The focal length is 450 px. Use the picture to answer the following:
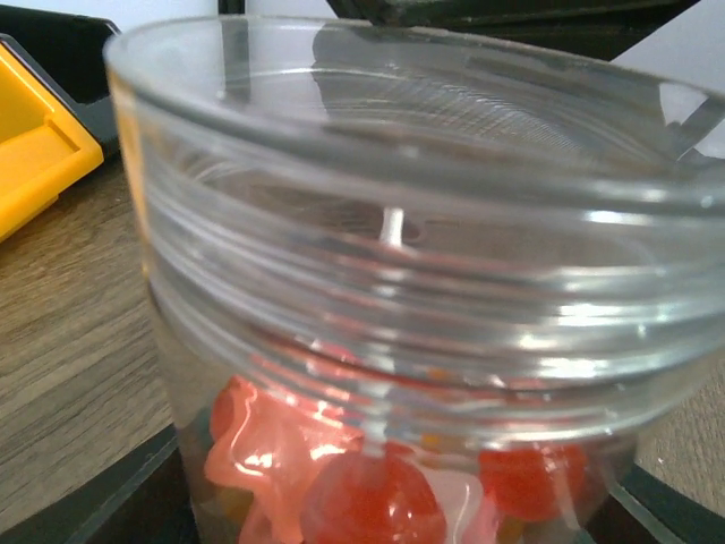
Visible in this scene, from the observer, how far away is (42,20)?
11.90 inches

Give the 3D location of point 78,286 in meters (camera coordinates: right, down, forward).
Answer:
(-0.127, 0.005, 0.193)

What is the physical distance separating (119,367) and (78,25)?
0.903ft

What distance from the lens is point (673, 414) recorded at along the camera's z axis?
0.18m

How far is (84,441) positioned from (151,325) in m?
0.06

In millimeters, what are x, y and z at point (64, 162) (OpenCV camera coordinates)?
(-147, -55, 213)

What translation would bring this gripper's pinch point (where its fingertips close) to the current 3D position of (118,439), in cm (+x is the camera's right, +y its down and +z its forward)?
(-7.9, 1.7, 4.3)

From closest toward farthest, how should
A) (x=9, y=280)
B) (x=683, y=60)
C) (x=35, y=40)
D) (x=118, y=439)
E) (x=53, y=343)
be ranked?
(x=118, y=439)
(x=53, y=343)
(x=9, y=280)
(x=35, y=40)
(x=683, y=60)

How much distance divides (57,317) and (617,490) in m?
0.20

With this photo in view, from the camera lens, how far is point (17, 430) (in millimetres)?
136

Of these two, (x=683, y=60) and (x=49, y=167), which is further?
(x=683, y=60)

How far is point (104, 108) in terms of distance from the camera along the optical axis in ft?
0.85

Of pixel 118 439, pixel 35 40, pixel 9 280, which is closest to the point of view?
pixel 118 439

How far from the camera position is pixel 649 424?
0.18 meters

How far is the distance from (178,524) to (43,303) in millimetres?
163

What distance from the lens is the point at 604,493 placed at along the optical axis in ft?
0.20

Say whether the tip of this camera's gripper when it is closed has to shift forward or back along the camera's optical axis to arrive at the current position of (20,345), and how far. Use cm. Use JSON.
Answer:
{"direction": "forward", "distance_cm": 6.8}

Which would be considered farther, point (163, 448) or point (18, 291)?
point (18, 291)

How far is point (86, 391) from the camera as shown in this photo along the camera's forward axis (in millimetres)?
150

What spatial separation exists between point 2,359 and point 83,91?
0.831 feet

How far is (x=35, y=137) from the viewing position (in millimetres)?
209

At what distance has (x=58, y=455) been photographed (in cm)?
13.1

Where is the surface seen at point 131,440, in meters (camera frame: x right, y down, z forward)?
(-0.074, 0.052, 0.138)

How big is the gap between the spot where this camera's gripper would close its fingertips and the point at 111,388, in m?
0.11

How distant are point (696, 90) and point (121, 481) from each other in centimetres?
59.5

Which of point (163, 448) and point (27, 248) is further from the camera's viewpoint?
point (27, 248)

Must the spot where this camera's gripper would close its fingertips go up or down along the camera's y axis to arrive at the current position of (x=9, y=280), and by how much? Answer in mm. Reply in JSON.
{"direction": "up", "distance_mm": 33}
